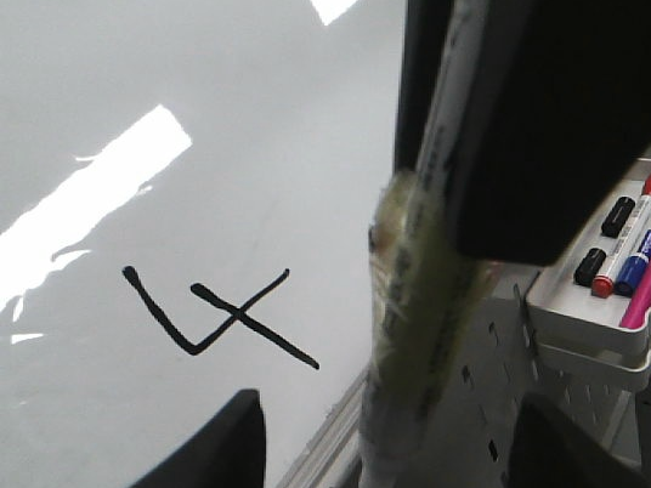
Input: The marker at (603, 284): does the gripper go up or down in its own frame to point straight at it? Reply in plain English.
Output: For pointing at the marker at (603, 284), the required vertical shift in the gripper's frame is down.
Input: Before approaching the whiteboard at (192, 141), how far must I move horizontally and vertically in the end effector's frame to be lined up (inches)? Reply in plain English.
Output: The alignment correction needed for the whiteboard at (192, 141) in gripper coordinates is 3.2 in to the left and 1.2 in up.
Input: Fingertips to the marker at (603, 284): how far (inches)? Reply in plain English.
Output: The marker at (603, 284) lies roughly 15.0 in from the fingertips.
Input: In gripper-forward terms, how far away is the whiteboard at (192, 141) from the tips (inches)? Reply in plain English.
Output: Ignoring sideways offset, the whiteboard at (192, 141) is ahead of the fingertips along the tool axis by 6.4 in.
